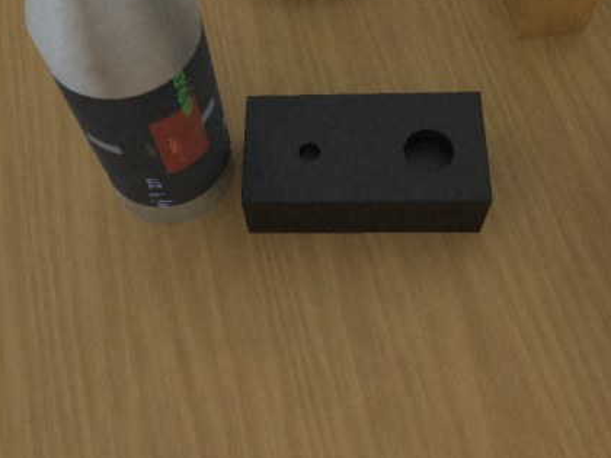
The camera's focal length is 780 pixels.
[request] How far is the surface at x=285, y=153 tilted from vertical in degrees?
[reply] 90
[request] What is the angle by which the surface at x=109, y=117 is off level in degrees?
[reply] 90
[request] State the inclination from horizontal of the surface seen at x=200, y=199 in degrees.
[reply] 90
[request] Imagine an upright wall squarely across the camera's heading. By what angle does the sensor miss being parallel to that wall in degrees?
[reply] 66
